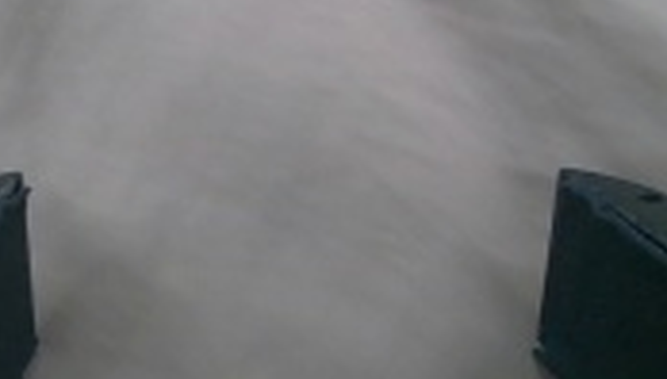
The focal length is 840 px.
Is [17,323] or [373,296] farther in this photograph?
[373,296]

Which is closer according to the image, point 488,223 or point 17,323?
point 17,323

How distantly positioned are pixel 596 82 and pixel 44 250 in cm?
8.4

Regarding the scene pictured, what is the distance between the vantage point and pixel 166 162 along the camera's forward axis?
4.54 inches

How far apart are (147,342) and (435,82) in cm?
5.7

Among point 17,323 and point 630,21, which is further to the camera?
point 630,21

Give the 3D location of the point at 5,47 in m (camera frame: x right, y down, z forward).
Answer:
(-0.049, -0.021, 0.119)

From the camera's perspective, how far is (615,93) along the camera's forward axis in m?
0.130

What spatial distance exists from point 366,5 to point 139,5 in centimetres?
3.5

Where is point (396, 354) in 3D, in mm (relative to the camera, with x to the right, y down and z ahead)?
(8, 21, 110)

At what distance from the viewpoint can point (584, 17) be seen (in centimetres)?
13.4

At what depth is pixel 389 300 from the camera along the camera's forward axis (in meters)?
0.112

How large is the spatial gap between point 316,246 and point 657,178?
0.164 feet

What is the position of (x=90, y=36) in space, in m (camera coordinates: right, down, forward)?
(-0.037, -0.023, 0.121)

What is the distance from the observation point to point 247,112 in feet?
0.394

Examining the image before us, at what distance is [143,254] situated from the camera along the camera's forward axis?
0.360 ft

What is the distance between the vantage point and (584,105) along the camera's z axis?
12.8 centimetres

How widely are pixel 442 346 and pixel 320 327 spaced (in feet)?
0.052

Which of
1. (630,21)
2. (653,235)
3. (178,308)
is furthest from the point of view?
(630,21)

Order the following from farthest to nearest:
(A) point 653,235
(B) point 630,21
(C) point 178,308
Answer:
(B) point 630,21, (C) point 178,308, (A) point 653,235

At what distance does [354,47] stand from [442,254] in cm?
3.4

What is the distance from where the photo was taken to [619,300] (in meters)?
0.083

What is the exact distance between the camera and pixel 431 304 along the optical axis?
0.113 metres
